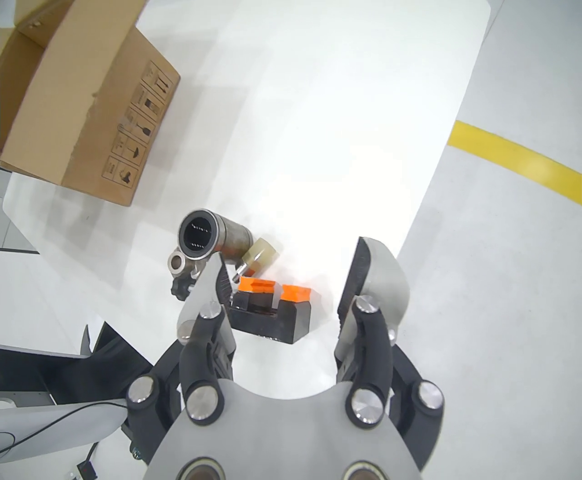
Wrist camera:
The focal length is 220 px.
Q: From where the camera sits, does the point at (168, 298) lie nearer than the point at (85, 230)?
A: yes
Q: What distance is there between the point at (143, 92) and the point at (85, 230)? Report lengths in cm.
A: Approximately 26.1 cm.
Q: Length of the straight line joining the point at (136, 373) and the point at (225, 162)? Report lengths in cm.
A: Close to 69.4 cm.
